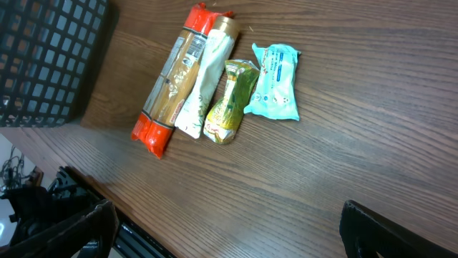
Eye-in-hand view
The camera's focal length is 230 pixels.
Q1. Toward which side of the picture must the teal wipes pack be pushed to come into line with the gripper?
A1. left

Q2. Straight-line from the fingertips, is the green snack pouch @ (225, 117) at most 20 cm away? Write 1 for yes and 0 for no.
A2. 0

